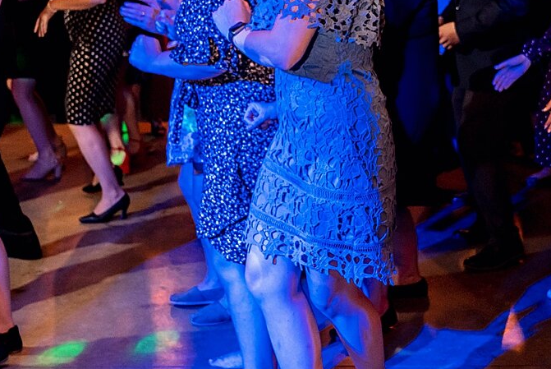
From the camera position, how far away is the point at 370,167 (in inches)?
89.5

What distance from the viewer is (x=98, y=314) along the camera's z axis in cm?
370

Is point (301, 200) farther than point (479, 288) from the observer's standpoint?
No

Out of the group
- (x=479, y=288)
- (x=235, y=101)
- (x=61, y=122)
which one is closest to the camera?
(x=235, y=101)

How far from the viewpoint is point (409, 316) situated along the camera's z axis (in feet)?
11.9

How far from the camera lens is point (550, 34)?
3469mm

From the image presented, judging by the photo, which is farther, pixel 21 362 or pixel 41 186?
pixel 41 186

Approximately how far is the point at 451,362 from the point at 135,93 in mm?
3843

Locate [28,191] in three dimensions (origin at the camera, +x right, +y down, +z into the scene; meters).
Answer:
(-1.32, 0.04, 5.46)

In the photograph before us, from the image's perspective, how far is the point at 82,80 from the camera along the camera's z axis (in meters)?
4.80

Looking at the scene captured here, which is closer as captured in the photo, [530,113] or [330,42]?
[330,42]

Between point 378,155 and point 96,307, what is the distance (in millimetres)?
1798

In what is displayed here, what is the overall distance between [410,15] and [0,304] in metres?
1.65

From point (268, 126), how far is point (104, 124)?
353 cm

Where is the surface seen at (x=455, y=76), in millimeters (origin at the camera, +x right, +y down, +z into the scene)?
(807, -487, 4551)

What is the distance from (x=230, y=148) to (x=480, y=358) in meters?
1.15

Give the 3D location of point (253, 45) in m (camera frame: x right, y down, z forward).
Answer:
(-0.05, -0.30, 2.18)

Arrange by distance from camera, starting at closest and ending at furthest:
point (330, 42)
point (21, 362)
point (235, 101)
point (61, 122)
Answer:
point (330, 42) < point (235, 101) < point (21, 362) < point (61, 122)

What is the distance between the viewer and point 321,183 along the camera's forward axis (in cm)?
226

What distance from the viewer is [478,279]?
4.03m

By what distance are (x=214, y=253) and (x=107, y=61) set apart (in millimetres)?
2260

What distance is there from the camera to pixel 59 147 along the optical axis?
233 inches

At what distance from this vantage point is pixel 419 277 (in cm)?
377
